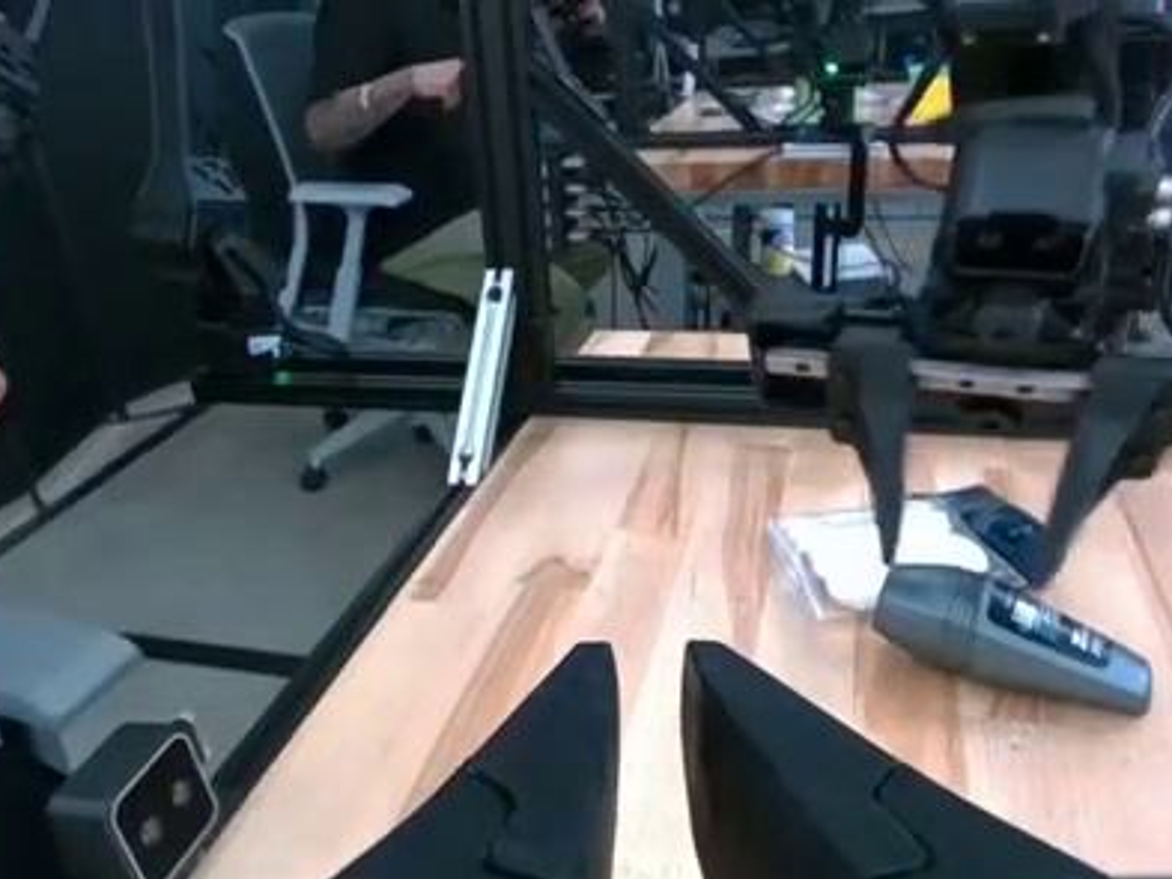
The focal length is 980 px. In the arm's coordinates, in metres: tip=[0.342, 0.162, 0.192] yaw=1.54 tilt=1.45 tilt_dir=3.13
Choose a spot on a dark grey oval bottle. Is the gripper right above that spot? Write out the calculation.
Dark grey oval bottle: at (1012, 633)
Going straight down, the gripper lands: below the picture
Gap right in the picture ≈ 0.146 m
Gap up in the picture ≈ 0.239 m
Picture right, in the arm's axes = (cos(yaw), sin(yaw)) = (cos(1.54), sin(1.54)) = (0.031, 1.000)
Picture up, in the arm's axes = (-sin(yaw), cos(yaw)) = (-1.000, 0.031)
Move = gap right · picture right + gap up · picture up = 0.146 · (0.031, 1.000) + 0.239 · (-1.000, 0.031) = (-0.234, 0.153) m
Target = tip + move = (0.342, 0.162) + (-0.234, 0.153) = (0.108, 0.315) m
Distance to move = √((-0.234)² + 0.153²) = 0.280 m
Lined up (within 0.02 m)? 0.280 ≥ 0.02, so no
